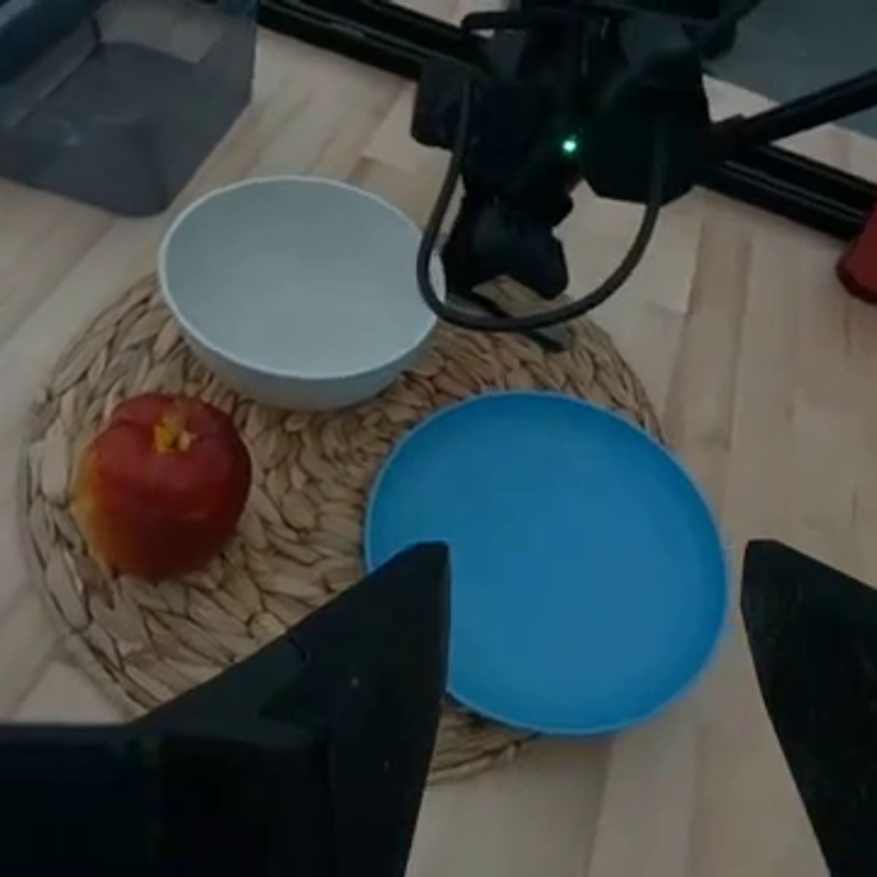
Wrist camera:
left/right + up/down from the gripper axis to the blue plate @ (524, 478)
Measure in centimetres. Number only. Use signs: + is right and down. (-1.9, 12.1)
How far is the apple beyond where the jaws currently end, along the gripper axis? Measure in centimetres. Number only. 21.1
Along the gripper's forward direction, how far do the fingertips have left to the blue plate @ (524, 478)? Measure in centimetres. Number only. 33.3
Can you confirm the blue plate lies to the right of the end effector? Nope
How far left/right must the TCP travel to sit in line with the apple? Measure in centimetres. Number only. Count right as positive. -17.1
